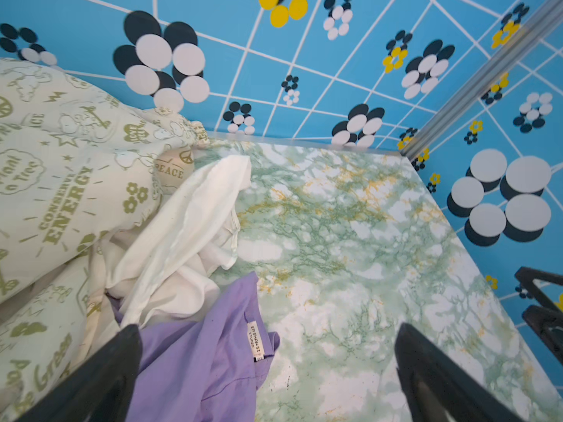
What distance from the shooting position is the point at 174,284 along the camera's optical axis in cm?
32.0

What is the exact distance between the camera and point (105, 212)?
9.37 inches

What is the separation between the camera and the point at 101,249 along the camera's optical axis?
0.821 feet

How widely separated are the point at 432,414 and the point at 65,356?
25.8cm

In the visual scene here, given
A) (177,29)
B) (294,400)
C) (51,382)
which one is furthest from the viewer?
(177,29)

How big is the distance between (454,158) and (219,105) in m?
0.656

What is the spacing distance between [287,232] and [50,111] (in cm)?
39.5

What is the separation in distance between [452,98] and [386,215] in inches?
14.82

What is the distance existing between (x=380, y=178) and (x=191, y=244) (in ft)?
1.772

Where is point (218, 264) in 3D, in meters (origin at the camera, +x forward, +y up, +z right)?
(0.377, -0.072, -0.092)

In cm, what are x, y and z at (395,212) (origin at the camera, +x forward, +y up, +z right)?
(64.8, 0.0, 27.4)

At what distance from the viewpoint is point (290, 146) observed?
2.033ft

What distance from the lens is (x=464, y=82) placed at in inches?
26.86

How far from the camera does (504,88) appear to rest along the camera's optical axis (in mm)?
640

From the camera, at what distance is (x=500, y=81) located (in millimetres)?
648

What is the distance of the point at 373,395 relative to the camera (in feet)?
1.326

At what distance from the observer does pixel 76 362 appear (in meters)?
0.235

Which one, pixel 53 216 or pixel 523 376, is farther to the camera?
pixel 523 376

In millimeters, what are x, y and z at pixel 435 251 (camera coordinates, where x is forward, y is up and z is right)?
(630, -85, 353)

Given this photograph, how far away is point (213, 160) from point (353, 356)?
39.7 cm

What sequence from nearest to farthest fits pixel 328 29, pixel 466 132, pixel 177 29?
pixel 177 29, pixel 328 29, pixel 466 132

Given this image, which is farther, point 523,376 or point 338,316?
point 523,376

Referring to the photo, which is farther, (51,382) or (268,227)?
(268,227)
